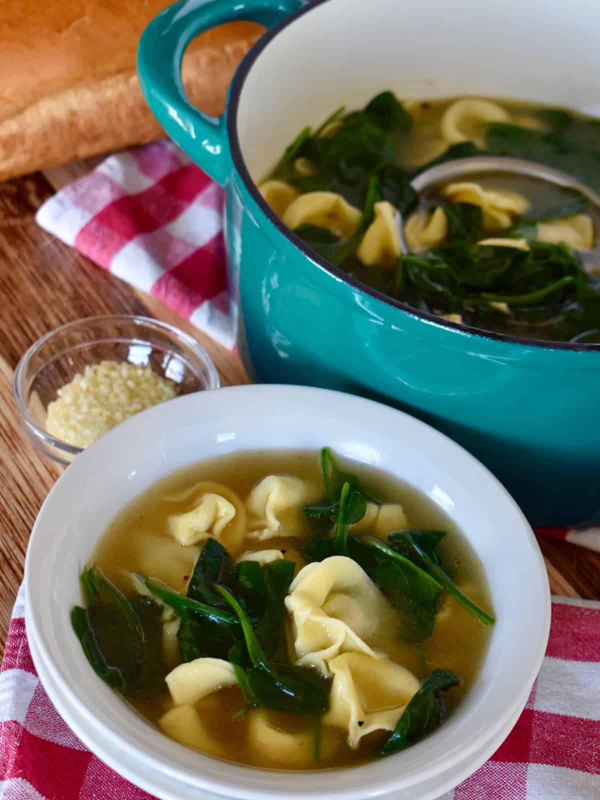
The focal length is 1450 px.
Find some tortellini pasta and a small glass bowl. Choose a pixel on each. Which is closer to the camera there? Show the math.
Tortellini pasta: at (335, 612), depth ≈ 50.0 cm
Small glass bowl: at (94, 350), depth ≈ 62.6 cm
Depths: 50.0 < 62.6
Closer to the camera: tortellini pasta
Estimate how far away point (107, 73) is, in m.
0.685
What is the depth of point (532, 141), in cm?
67.6
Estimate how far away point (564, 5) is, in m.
0.658
